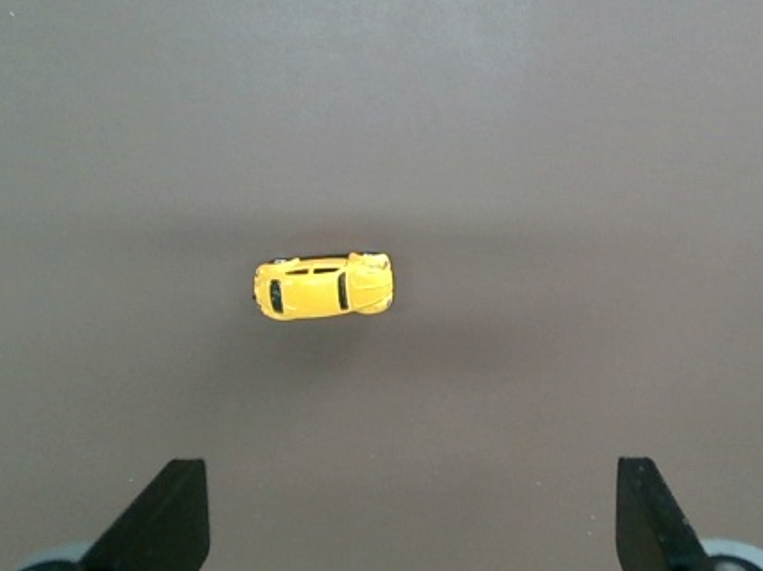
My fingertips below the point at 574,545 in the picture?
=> No.
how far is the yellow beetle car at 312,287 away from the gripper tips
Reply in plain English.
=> Approximately 367 mm.
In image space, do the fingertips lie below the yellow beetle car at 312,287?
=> Yes.
